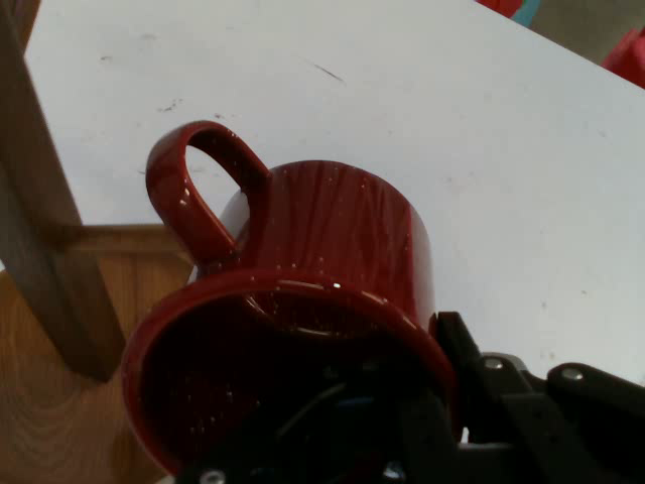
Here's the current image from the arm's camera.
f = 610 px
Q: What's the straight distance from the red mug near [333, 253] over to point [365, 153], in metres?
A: 0.317
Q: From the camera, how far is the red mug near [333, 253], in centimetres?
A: 14.1
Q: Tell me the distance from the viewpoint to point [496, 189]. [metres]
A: 0.447
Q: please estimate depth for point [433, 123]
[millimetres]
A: 476
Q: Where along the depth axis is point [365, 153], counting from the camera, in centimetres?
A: 45.0
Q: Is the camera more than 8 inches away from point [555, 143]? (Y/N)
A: Y
